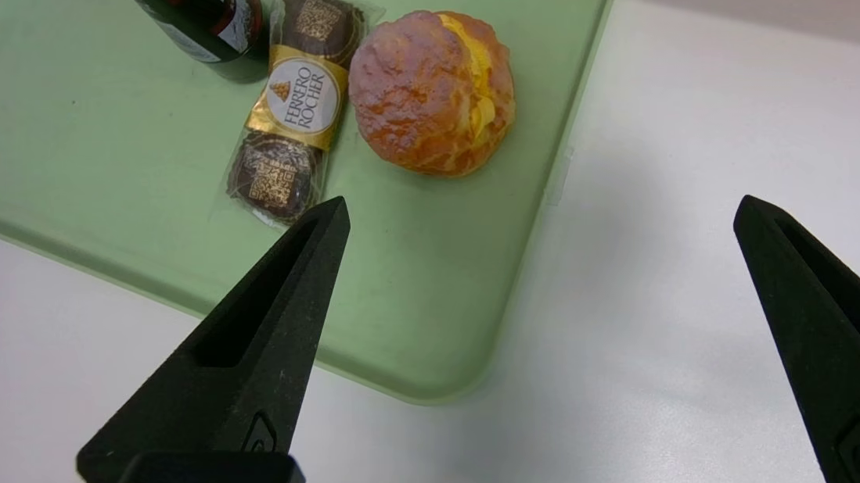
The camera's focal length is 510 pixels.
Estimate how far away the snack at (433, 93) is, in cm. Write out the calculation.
Real size ≈ 7.2 cm
Endpoints: (350, 93), (513, 93)
Apparent size = 513 − 350 = 163 px
Depth = focal length × real size ÷ apparent size = 510 × 7.2 ÷ 163 = 22.5 cm
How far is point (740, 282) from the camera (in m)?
0.233
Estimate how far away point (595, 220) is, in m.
0.247
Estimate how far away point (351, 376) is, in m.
0.246
